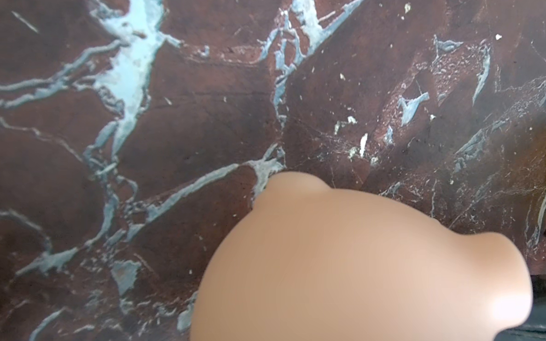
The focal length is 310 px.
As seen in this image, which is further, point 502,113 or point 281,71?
point 502,113

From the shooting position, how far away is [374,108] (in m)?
0.169

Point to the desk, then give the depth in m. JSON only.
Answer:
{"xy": [183, 64], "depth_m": 0.148}

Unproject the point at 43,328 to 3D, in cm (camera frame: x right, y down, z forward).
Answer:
(-8.8, 5.9, 13.9)

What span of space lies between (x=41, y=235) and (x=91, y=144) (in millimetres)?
38

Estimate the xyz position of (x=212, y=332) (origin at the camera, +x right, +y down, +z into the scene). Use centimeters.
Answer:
(-1.6, 4.3, 9.0)

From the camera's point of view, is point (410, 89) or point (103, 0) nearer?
point (103, 0)

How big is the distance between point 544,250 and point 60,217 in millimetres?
309

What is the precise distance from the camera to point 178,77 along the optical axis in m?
0.147

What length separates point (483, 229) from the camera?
191mm

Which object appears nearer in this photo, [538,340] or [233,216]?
[538,340]

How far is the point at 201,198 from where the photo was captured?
151 millimetres

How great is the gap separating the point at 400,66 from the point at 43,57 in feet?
0.525

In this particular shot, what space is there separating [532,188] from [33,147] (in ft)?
0.954

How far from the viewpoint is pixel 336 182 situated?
0.542 ft

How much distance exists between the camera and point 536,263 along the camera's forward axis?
20.5 centimetres

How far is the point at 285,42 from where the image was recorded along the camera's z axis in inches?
6.18

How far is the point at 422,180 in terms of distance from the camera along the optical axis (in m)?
0.178
